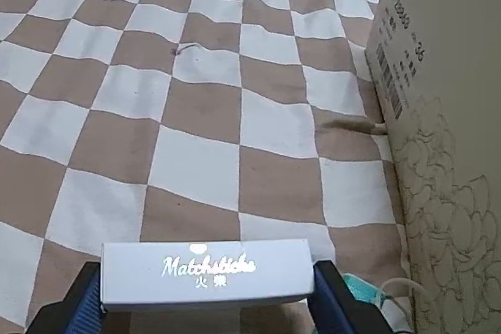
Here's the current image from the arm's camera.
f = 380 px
Question: At what distance from the camera does the cream cardboard container appear?
a: 4.1 inches b: 14.1 inches c: 2.2 inches d: 7.6 inches
Answer: a

Question: Tell me the width of the white matchbox in the real world.
a: 1.4 inches b: 0.8 inches
Answer: b

Question: How long is the white matchbox in reality?
a: 1.2 inches b: 2.5 inches
Answer: b

